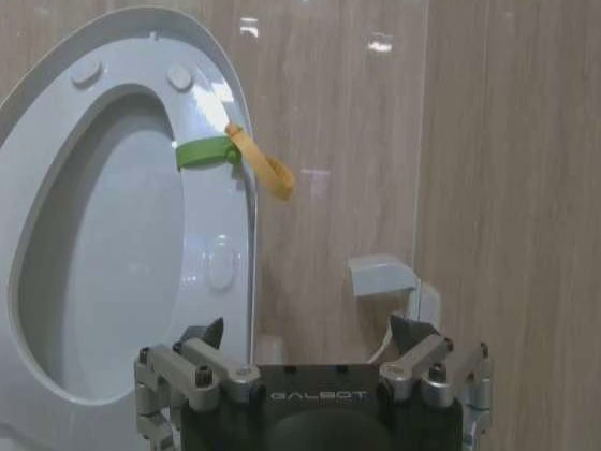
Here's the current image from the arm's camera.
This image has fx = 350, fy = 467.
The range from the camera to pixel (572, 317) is 32.0 cm.
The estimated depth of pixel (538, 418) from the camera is 35.3 cm.
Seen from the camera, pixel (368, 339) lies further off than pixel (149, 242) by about 22.9 cm.
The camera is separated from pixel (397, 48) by 71.5 cm.
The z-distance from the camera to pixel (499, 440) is 41.3 cm.
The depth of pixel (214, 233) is 37.5 cm.
